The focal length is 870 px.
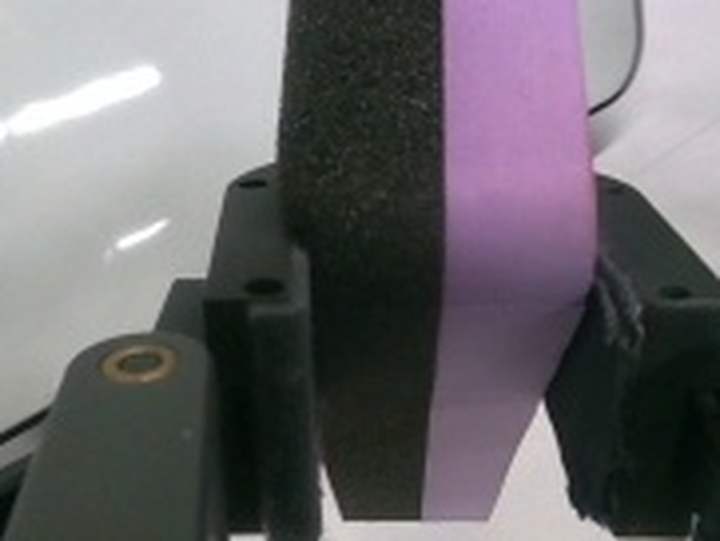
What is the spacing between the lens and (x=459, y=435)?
122 millimetres

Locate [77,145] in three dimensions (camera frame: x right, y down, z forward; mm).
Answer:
(-70, -31, 217)

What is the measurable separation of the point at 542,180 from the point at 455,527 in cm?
18.5

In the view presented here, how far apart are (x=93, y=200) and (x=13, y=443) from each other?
6.4 centimetres

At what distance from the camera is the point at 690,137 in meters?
0.41

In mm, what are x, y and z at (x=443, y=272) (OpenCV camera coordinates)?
(9, 0, 90)

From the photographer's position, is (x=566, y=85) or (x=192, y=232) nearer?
(x=566, y=85)

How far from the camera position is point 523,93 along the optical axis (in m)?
0.09

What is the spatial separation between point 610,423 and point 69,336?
16.5cm

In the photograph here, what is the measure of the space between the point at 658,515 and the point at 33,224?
0.548 feet

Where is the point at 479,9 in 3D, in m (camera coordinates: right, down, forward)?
(0.013, -0.028, 0.096)

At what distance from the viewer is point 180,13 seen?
0.23m

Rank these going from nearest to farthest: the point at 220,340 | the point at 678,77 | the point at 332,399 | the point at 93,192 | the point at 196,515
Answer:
1. the point at 196,515
2. the point at 220,340
3. the point at 332,399
4. the point at 93,192
5. the point at 678,77

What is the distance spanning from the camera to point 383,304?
3.66 inches

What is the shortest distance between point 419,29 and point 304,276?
0.099 ft

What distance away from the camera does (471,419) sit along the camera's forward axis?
0.12 m

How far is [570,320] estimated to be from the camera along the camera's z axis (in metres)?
0.10

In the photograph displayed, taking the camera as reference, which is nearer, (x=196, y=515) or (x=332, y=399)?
(x=196, y=515)

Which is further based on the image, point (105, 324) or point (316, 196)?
point (105, 324)

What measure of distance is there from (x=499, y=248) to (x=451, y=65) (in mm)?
21

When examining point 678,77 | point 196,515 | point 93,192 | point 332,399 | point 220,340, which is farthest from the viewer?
point 678,77

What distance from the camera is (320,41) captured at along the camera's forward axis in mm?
96

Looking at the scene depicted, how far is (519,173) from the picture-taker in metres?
0.09
